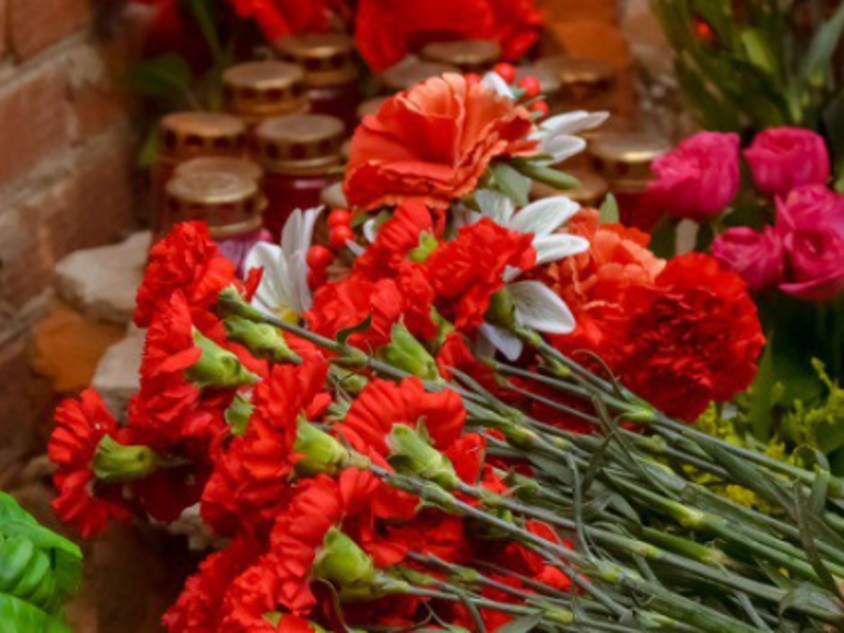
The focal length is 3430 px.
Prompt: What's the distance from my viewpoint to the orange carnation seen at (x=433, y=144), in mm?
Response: 2098 millimeters

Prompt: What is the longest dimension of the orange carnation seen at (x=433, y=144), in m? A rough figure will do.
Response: 0.12 meters

